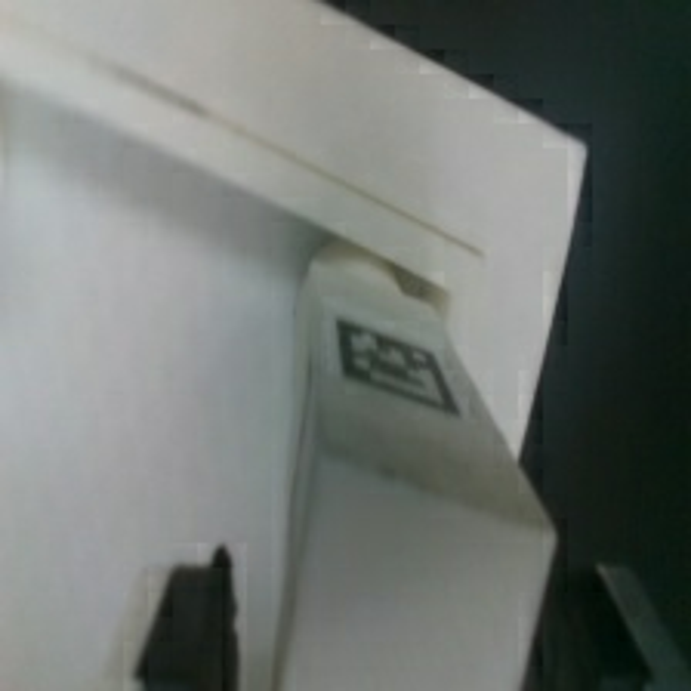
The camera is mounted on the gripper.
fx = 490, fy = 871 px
(1) At what distance from the camera does point (x=535, y=50) appear? [inches] Round it. Digits only.
Solution: 5
(2) What distance separates the panel located at (x=155, y=340) from the camera? [inches] Round it. Digits only.
Solution: 6
(3) What's the range from the camera to the leg located at (x=417, y=464)? [inches] Round it. Digits only.
Solution: 3
(4) How far is point (x=328, y=183) from where the picture was taken? [inches] Round it. Digits only.
Solution: 4
(5) Which one's nearer, point (x=87, y=47) or point (x=368, y=584)?
Solution: point (x=368, y=584)
(6) How far into the scene is point (x=516, y=544), counting from the camera? [inches] Round it. Digits only.
Solution: 3
